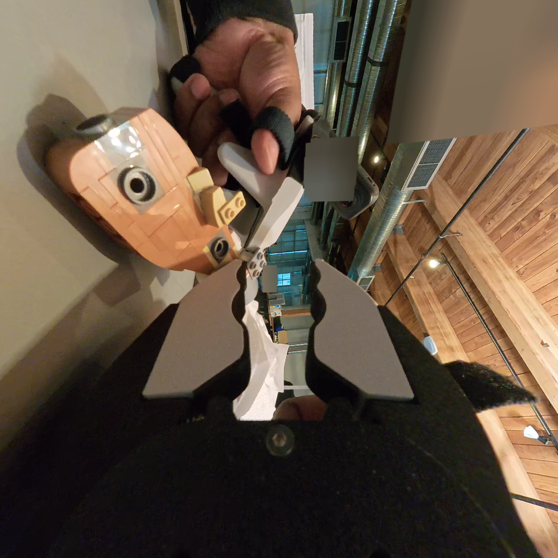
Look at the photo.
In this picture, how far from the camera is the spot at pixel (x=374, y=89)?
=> That's 398.7 centimetres.
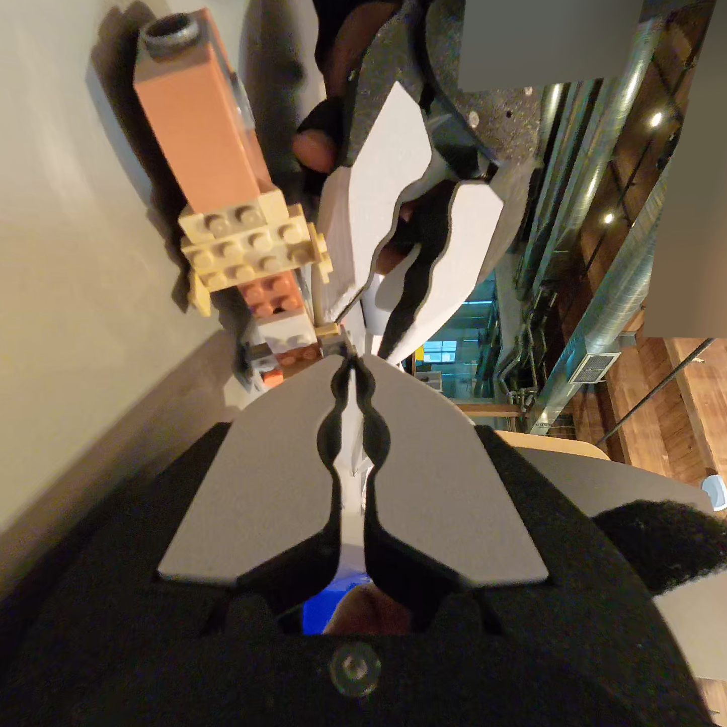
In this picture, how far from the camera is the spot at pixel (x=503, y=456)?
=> That's 8.7 centimetres.
